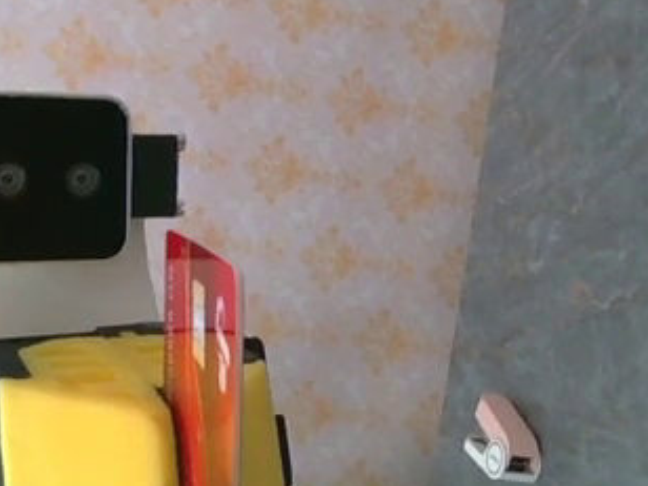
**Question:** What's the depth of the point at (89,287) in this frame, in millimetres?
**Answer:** Roughly 208 mm.

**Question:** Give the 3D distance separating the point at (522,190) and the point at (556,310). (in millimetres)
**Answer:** I'd say 105 mm.

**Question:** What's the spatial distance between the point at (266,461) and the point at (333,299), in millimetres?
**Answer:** Roughly 609 mm.

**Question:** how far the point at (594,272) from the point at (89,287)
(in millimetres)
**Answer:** Straight line: 387 mm.

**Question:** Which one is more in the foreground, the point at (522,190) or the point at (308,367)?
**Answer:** It looks like the point at (522,190) is nearer.

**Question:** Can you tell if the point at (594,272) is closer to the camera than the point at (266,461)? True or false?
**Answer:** false

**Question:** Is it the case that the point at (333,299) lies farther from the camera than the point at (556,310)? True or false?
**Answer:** true

